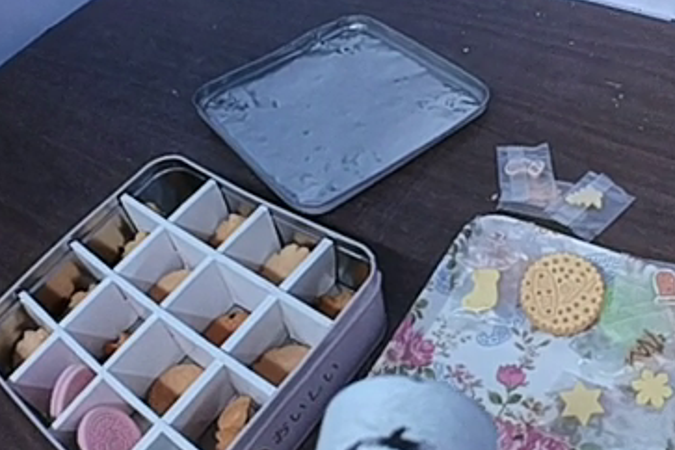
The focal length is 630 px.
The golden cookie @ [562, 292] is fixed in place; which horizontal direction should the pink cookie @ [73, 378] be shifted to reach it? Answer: right
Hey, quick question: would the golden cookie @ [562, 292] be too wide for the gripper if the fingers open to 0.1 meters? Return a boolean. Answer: false
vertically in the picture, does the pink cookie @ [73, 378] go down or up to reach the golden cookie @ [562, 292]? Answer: up
